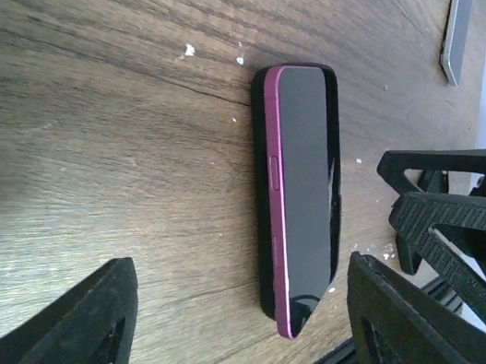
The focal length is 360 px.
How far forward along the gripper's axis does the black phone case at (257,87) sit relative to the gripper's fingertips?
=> 111 millimetres ahead.
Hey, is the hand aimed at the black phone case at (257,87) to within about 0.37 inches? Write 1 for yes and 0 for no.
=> 0
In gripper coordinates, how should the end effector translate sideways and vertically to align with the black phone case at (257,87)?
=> Shift 9 millimetres right and 20 millimetres up.
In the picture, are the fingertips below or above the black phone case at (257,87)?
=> The fingertips appear below the black phone case at (257,87) in the picture.
